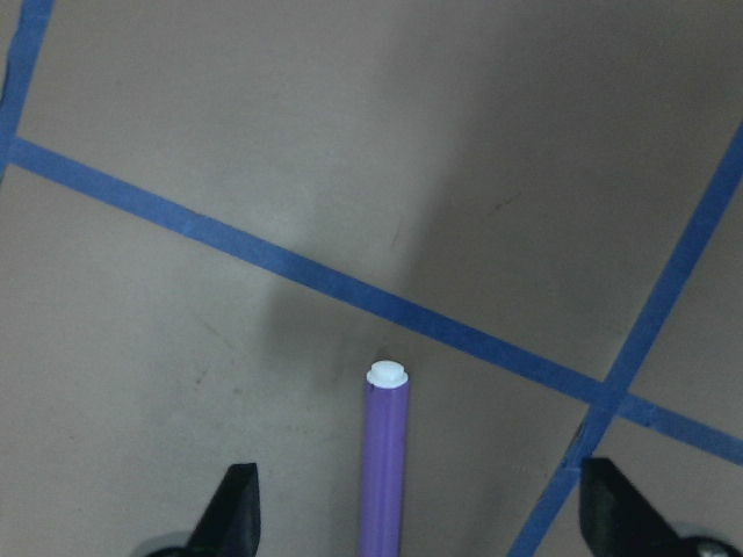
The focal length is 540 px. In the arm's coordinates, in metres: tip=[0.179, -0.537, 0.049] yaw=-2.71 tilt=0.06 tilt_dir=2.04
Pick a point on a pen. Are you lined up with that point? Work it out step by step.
Pen: at (383, 465)
Spot straight below the gripper: (408, 415)
Gap right in the image ≈ -0.009 m
Gap up in the image ≈ -0.020 m
Image right, in the arm's axes = (cos(yaw), sin(yaw)) = (cos(-2.71), sin(-2.71)) = (-0.908, -0.418)
Image up, in the arm's axes = (-sin(yaw), cos(yaw)) = (0.418, -0.908)
Move = gap right · image right + gap up · image up = -0.009 · (-0.908, -0.418) + (-0.020) · (0.418, -0.908) = (0.000, 0.022) m
New position = tip + move = (0.179, -0.537) + (0.000, 0.022) = (0.179, -0.515) m
Distance to move = √(0.000² + 0.022²) = 0.022 m
Lined up (within 0.02 m)? 0.022 ≥ 0.02, so no
